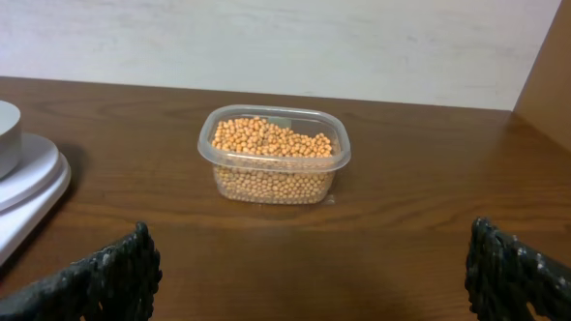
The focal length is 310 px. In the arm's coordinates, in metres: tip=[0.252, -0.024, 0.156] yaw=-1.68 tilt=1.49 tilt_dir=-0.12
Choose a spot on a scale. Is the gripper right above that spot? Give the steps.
Scale: at (33, 186)
Spot straight below the gripper: below the picture
Gap right in the picture ≈ -0.243 m
Gap up in the picture ≈ 0.164 m
Picture right, in the arm's axes = (cos(yaw), sin(yaw)) = (cos(-1.68), sin(-1.68)) = (-0.109, -0.994)
Picture up, in the arm's axes = (-sin(yaw), cos(yaw)) = (0.994, -0.109)
Move = gap right × picture right + gap up × picture up = -0.243 × (-0.109, -0.994) + 0.164 × (0.994, -0.109) = (0.190, 0.224) m
Goal = tip + move = (0.252, -0.024) + (0.190, 0.224) = (0.442, 0.200) m
Length of the move = √(0.190² + 0.224²) = 0.294 m
Lined up (within 0.02 m)? 0.294 ≥ 0.02, so no
